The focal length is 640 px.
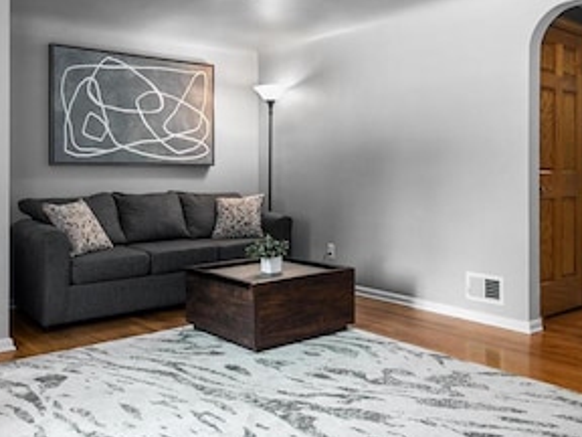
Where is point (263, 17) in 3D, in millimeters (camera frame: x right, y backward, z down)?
(-223, -5099, -1662)

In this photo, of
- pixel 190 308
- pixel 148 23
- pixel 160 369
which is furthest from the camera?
pixel 148 23

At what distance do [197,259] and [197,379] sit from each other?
1824 mm

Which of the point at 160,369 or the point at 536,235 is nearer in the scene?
the point at 160,369

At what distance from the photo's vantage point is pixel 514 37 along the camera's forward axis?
4.20 meters

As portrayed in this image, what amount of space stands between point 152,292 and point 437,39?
2867 mm

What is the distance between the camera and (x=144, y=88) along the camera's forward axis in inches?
228

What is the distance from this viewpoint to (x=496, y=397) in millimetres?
3062

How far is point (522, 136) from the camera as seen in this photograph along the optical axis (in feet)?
13.9

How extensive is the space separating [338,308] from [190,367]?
1083mm

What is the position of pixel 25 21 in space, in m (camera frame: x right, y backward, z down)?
(-2.18, -5.13, -1.62)

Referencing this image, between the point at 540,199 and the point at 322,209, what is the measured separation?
6.55 ft

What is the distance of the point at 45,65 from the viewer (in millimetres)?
5301

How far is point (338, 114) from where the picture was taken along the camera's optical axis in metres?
5.63

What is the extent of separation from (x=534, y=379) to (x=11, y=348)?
300 centimetres

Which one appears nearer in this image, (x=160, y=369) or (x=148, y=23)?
(x=160, y=369)

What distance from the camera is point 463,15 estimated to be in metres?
4.50

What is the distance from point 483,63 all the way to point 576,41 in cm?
109

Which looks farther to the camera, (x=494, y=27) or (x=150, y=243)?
(x=150, y=243)

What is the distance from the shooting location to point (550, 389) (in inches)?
125

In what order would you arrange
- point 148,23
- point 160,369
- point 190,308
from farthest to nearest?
point 148,23 > point 190,308 > point 160,369

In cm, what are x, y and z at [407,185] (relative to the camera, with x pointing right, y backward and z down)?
(93, -507, -28)

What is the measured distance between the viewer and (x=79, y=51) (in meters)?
5.38
